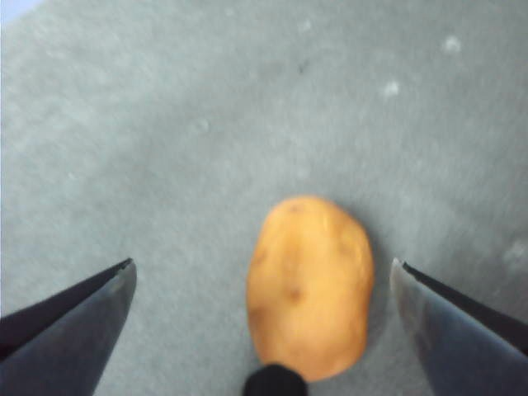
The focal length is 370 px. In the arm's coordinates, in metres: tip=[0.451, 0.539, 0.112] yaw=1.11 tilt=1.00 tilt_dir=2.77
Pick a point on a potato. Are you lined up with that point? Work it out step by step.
Potato: at (310, 276)
Going straight down, the gripper lands at: (279, 301)
Offset right in the image ≈ 0.013 m
Offset up in the image ≈ 0.009 m
Image right, in the arm's axes = (cos(yaw), sin(yaw)) = (cos(1.11), sin(1.11)) = (0.445, 0.896)
Image up, in the arm's axes = (-sin(yaw), cos(yaw)) = (-0.896, 0.445)
Move = offset right × image right + offset up × image up = 0.013 × (0.445, 0.896) + 0.009 × (-0.896, 0.445) = (-0.002, 0.016) m
New position = tip + move = (0.451, 0.539) + (-0.002, 0.016) = (0.449, 0.555) m
Distance to move = √((-0.002)² + 0.016²) = 0.016 m
Lined up (within 0.02 m)? 0.016 < 0.02, so yes
